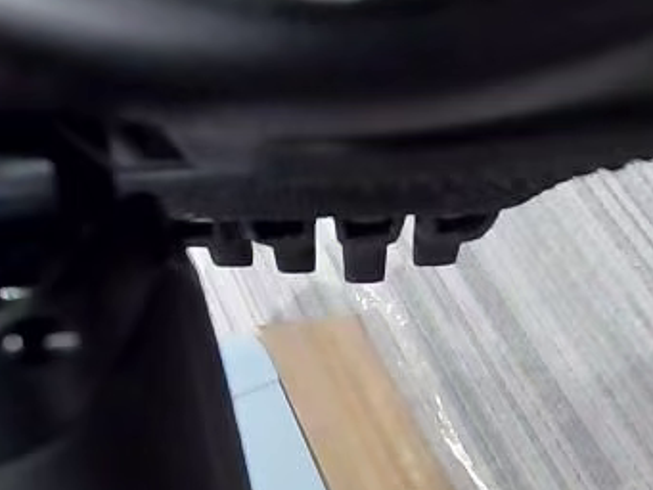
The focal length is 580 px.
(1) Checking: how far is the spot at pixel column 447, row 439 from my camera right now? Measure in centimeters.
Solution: 77
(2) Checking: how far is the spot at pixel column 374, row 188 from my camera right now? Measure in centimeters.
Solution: 7
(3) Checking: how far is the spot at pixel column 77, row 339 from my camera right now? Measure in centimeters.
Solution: 5
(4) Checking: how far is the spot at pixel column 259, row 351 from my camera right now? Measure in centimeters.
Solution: 68
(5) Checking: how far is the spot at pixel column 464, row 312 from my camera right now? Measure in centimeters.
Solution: 75
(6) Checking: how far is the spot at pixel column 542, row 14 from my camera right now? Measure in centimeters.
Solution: 5
